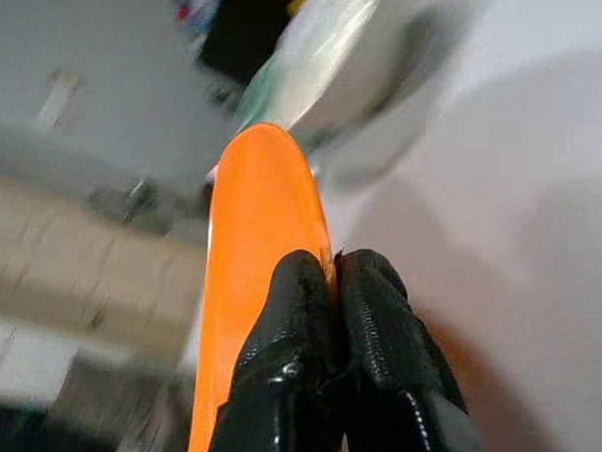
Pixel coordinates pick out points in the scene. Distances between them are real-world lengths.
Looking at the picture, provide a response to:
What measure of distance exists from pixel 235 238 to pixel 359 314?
0.511 ft

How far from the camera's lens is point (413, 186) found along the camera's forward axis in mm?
247

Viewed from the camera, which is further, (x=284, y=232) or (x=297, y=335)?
(x=284, y=232)

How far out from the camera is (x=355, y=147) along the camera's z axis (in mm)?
342

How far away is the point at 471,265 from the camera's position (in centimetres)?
17.9

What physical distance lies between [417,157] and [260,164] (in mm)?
114

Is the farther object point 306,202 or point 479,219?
point 479,219

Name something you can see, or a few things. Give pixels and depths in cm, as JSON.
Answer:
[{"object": "plate", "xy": [255, 219], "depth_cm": 20.0}]

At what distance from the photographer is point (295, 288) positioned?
0.247ft

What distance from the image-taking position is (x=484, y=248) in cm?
17.6

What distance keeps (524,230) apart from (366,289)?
0.117 m

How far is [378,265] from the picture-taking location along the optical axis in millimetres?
86

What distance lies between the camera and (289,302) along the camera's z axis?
0.072m

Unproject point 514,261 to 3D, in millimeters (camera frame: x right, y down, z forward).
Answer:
(85, 14, 159)

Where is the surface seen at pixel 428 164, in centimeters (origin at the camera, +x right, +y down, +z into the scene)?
(7.8, -3.7, 24.3)

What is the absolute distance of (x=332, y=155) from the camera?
0.379 metres

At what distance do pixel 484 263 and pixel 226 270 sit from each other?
133mm

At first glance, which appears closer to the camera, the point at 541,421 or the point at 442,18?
the point at 541,421
